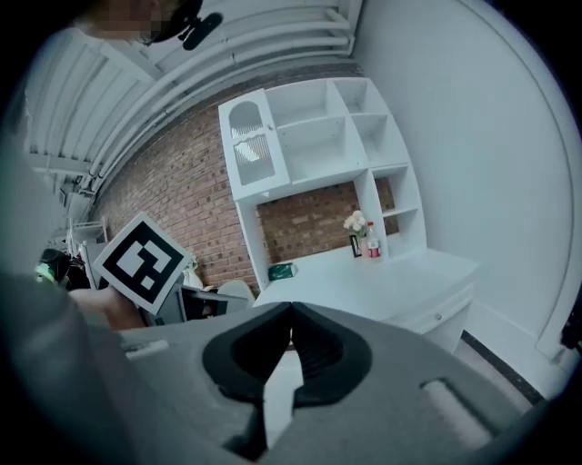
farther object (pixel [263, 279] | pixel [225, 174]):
pixel [225, 174]
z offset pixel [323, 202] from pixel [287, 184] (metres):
0.310
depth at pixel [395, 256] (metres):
0.683
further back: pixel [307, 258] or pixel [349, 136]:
pixel [307, 258]
